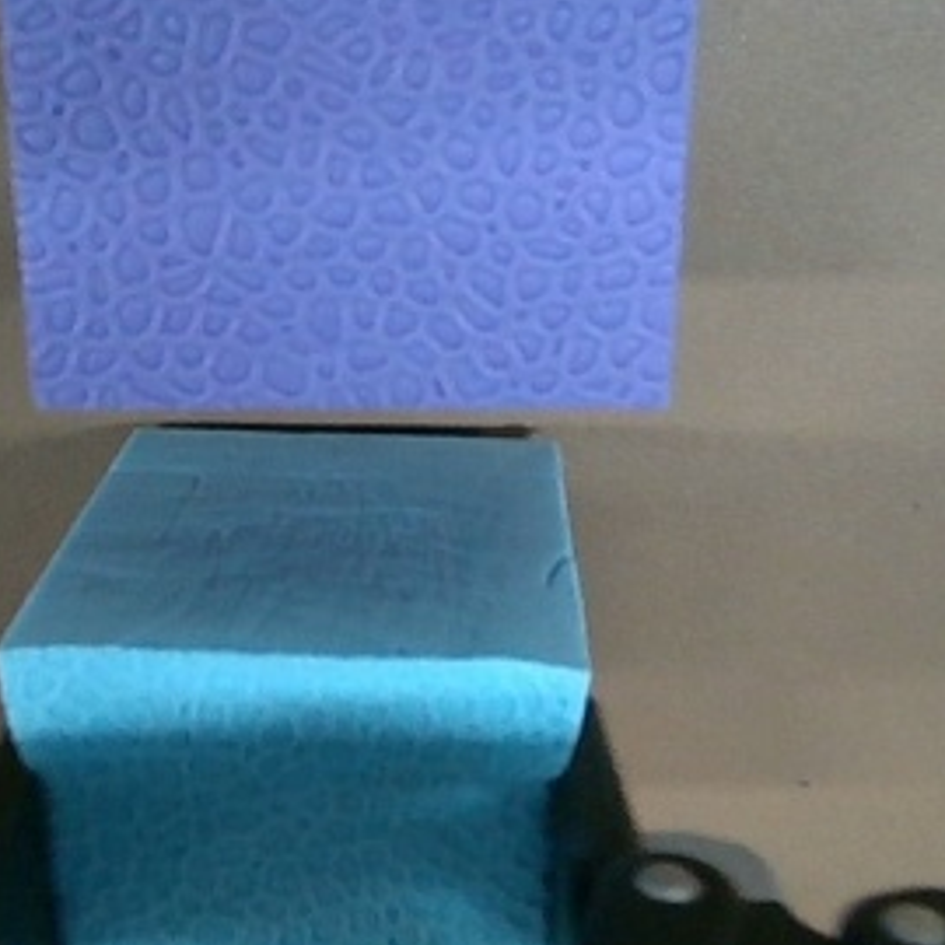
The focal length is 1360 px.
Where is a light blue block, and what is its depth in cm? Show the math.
Pixel: (299, 663)
Opposite edges: (36, 770), (561, 770)
Apparent size = 561 - 36 = 525 px
Physical size ≈ 5.4 cm
Distance from the camera = focal length · physical size / apparent size = 1360 · 5.4 / 525 = 14.0 cm
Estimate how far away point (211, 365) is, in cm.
12.1
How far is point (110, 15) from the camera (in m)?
0.111
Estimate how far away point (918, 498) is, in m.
0.195
